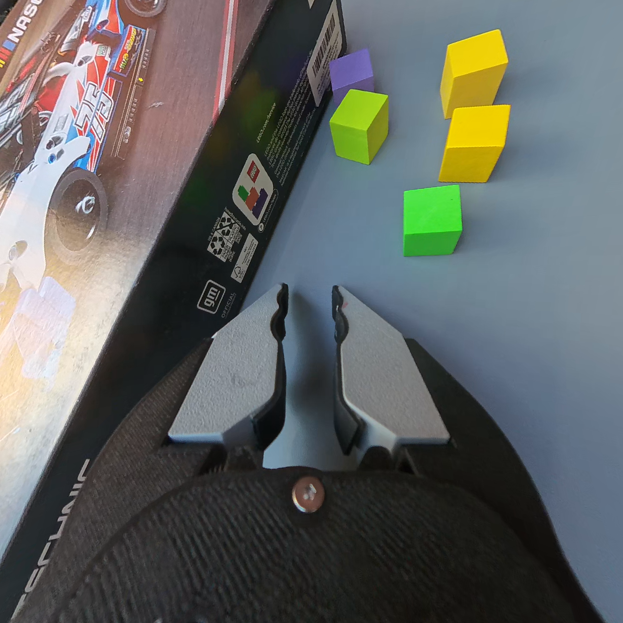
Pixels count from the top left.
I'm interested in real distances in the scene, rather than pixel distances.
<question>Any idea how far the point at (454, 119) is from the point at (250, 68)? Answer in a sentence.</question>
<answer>The real-world distance between the point at (454, 119) and the point at (250, 68) is approximately 0.104m.</answer>
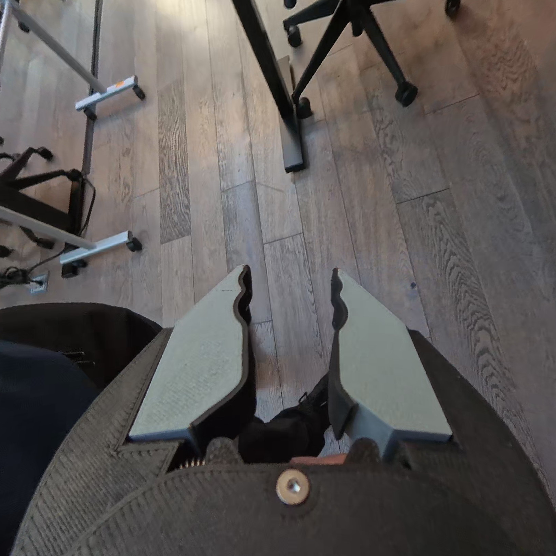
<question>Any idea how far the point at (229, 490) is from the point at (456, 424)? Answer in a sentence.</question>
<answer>The real-world distance between the point at (229, 490) and the point at (456, 424) is approximately 0.052m.</answer>
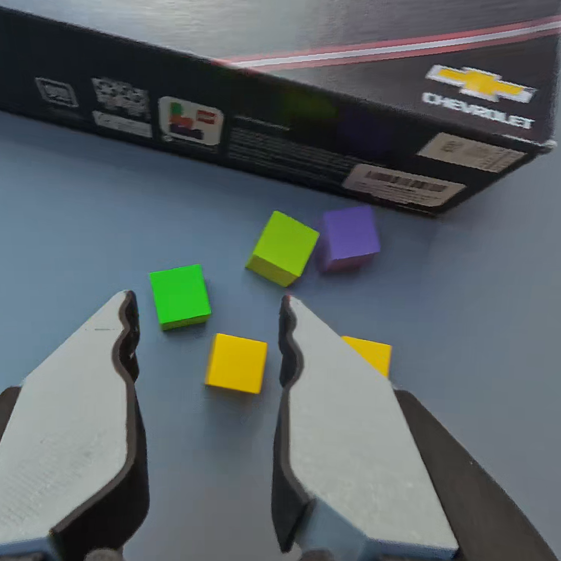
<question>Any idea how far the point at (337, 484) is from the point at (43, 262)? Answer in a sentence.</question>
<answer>The real-world distance between the point at (337, 484) and the point at (43, 262) is approximately 0.193m.</answer>
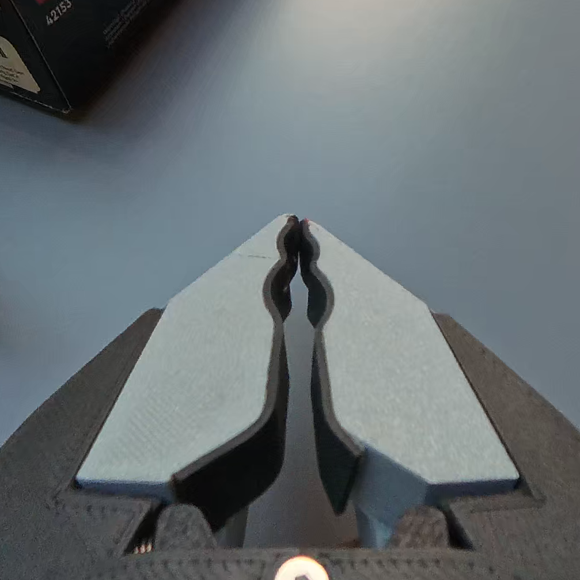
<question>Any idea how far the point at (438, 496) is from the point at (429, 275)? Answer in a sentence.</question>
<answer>The real-world distance between the point at (438, 496) and the point at (429, 275) is approximately 0.127m.</answer>
